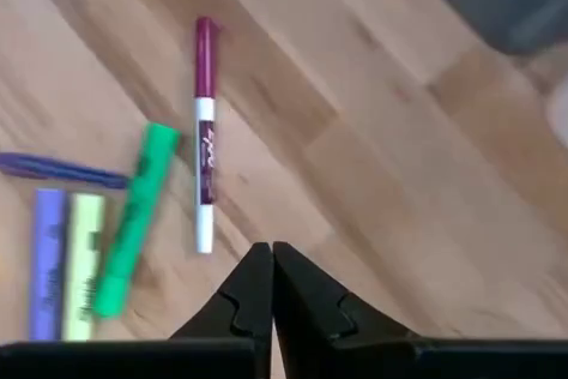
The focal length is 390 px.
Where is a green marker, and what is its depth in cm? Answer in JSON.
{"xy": [88, 206], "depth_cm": 23.3}
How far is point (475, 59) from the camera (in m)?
0.214
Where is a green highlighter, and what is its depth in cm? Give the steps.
Location: (159, 144)
Endpoints: (105, 317), (164, 126)
Span in pixels = sqrt((164 - 105)^2 + (317 - 126)^2) = 200 px
True span ≈ 12.0 cm
Distance = focal length * true span / span in pixels = 390 * 12.0 / 200 = 23.4 cm
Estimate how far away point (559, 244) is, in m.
0.210
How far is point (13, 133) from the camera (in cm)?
25.4
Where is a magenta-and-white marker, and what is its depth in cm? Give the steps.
Location: (207, 29)
Endpoints: (202, 252), (207, 17)
Span in pixels = sqrt((207 - 202)^2 + (252 - 17)^2) = 235 px
True span ≈ 14.0 cm
Distance = focal length * true span / span in pixels = 390 * 14.0 / 235 = 23.2 cm
